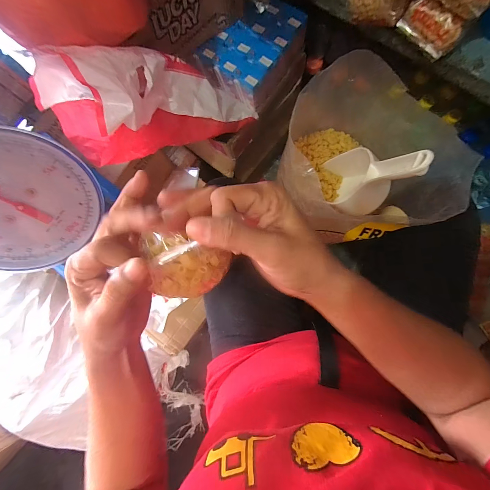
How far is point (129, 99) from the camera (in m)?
0.347
